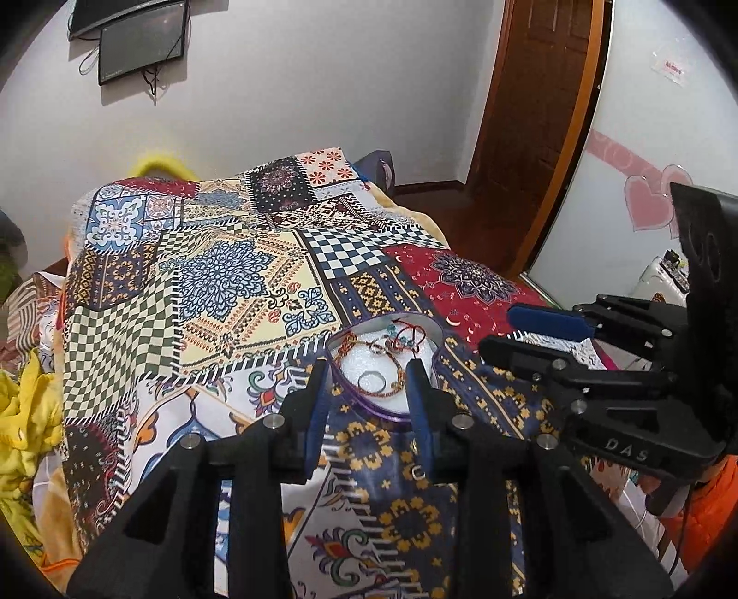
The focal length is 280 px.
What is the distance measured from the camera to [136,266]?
1.132 ft

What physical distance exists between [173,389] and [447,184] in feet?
7.356

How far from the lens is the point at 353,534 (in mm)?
137

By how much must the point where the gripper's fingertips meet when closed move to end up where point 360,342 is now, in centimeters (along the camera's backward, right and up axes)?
(-11.1, -0.8, -0.4)

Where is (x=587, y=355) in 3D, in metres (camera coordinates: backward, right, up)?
(-0.252, 0.252, -0.067)

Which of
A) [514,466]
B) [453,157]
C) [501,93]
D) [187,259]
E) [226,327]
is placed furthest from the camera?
[453,157]

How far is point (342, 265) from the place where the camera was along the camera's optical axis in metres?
0.341

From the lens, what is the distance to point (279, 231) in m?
0.377

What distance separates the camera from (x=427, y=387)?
0.099 metres

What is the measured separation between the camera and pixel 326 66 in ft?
3.361

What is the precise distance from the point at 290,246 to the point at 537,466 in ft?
1.125

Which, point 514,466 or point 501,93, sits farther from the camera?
point 501,93

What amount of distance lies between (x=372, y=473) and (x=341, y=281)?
0.687 ft

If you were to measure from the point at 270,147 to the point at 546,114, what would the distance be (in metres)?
1.615

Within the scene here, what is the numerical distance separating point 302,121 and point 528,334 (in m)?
1.391

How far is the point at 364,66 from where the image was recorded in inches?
43.70

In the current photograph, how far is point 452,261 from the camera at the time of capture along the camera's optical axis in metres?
0.367

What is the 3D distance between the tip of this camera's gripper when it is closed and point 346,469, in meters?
0.102

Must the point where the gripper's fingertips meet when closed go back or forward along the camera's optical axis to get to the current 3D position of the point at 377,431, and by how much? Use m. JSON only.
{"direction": "forward", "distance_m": 0.073}

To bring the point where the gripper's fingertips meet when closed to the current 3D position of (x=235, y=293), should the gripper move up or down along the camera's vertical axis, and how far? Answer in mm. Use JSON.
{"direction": "up", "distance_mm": 39}

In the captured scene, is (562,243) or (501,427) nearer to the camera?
(501,427)

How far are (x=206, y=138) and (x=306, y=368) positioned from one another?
1.276m

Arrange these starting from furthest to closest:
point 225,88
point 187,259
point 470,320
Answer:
point 225,88 > point 187,259 > point 470,320

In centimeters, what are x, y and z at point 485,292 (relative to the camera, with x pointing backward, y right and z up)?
(-31.6, 13.7, 0.6)

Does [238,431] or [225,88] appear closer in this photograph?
[238,431]

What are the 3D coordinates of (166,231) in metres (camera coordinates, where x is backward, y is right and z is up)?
(-0.418, -0.378, 0.123)

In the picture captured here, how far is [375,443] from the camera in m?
0.194
